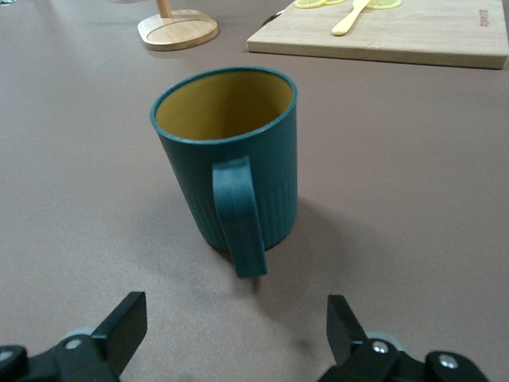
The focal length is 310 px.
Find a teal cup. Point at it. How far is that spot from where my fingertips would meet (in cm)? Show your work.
Where the fingertips would meet: at (237, 311), depth: about 16.4 cm
Teal cup: at (225, 122), depth: about 21.8 cm
Forward = object depth - fingertip depth = 21.8 - 16.4 = 5.4 cm
Right of the fingertips: about -1.2 cm
Down from the fingertips: about -11.3 cm
Total distance = sqrt(forward^2 + right^2 + down^2) = sqrt(5.4^2 + (-1.2)^2 + (-11.3)^2) = 12.6 cm
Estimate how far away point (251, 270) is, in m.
0.170
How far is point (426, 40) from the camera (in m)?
0.385
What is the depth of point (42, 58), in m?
0.566
